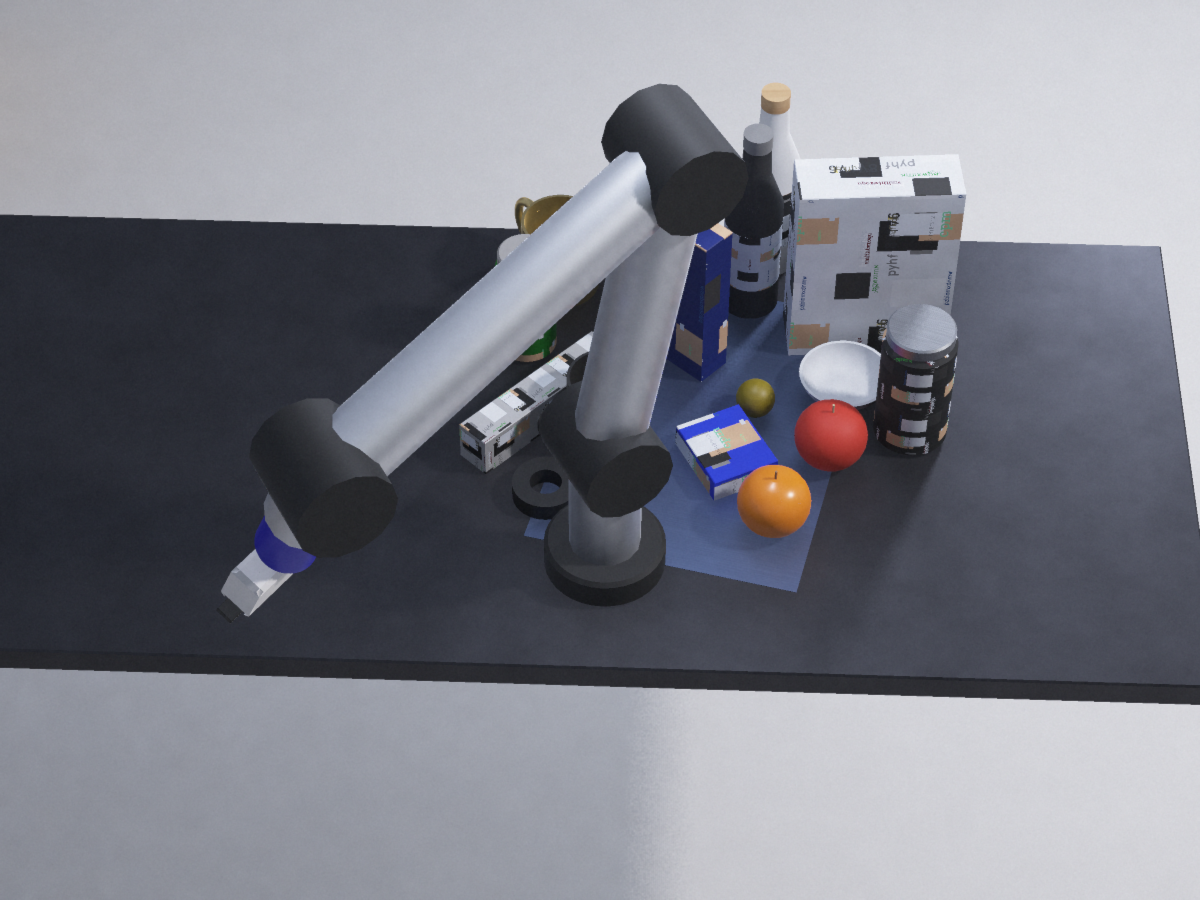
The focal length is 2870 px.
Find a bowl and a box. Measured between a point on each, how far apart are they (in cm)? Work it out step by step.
Bowl: at (841, 373), depth ≈ 295.7 cm
Box: at (869, 244), depth ≈ 286.8 cm
Difference across the image ≈ 12.8 cm
Depth difference = 295.7 − 286.8 = 8.9 cm
Total distance = √(difference across the image² + depth difference²) = √(12.8² + 8.9²) = 15.6 cm
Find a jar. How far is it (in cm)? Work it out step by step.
Location: (915, 379)
Edge pixels: (879, 375), (952, 383)
Apparent size = √((952 − 879)² + (383 − 375)²) = 73 px
Physical size ≈ 7.1 cm
Depth = focal length × physical size / apparent size = 2870 × 7.1 / 73 = 279.1 cm
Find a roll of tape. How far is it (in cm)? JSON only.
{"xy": [537, 500], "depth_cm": 281.8}
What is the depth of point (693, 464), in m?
2.864
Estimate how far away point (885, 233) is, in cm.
285.8
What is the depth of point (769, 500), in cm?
276.5
